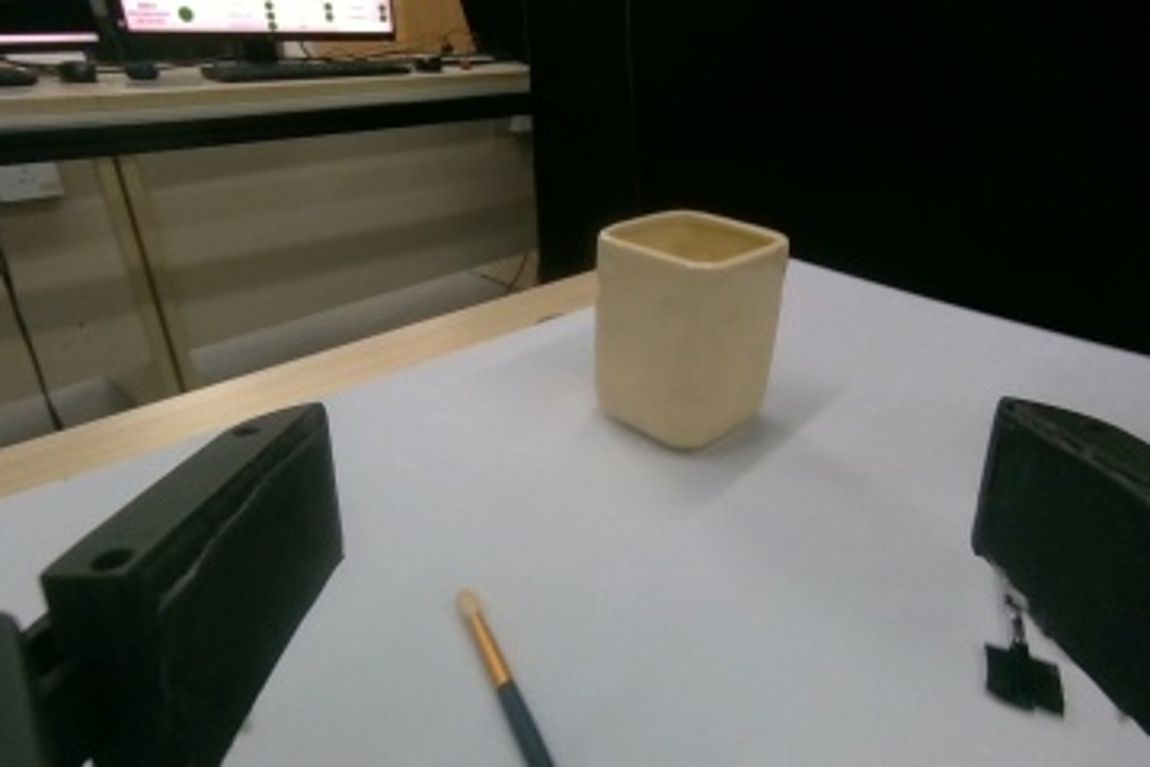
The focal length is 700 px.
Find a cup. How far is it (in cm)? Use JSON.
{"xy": [691, 327], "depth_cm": 34.3}
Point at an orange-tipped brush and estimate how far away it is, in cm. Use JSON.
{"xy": [499, 672], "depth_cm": 24.8}
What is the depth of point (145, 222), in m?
1.28
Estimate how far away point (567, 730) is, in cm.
23.4
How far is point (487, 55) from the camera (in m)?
1.96
